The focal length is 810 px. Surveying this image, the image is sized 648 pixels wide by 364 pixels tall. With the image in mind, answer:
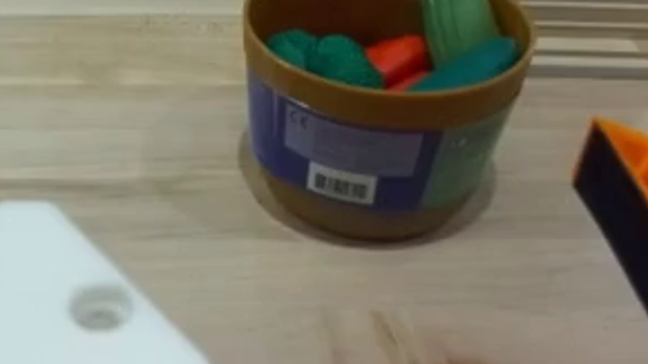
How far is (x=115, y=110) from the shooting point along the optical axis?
0.481 metres

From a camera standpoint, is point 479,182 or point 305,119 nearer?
point 305,119

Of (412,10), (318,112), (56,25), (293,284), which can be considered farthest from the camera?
(56,25)

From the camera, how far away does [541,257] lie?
1.388ft

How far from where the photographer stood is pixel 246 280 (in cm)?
39.1

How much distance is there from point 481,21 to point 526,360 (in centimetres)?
16.0

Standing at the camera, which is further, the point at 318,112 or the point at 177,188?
the point at 177,188

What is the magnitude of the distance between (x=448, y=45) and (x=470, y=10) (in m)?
0.020

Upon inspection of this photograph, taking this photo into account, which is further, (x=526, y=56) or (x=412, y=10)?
(x=412, y=10)

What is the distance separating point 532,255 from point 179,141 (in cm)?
19.7

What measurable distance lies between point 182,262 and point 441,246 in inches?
5.09

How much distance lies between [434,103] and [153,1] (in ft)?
1.016

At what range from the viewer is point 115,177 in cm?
43.5

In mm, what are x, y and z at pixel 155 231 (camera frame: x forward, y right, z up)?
(409, -86, -25)

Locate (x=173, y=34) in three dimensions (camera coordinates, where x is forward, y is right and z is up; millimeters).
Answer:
(554, -105, 103)

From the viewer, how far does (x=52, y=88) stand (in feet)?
1.617

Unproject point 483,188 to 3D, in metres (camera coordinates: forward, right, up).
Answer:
(0.459, 0.084, -0.003)

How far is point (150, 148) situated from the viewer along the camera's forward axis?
0.458 meters

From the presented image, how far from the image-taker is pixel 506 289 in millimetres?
405

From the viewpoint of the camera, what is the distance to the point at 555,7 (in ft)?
1.774

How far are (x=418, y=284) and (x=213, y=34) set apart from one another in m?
0.248

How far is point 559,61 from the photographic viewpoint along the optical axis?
55.0cm

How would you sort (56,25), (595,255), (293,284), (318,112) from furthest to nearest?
(56,25), (595,255), (293,284), (318,112)
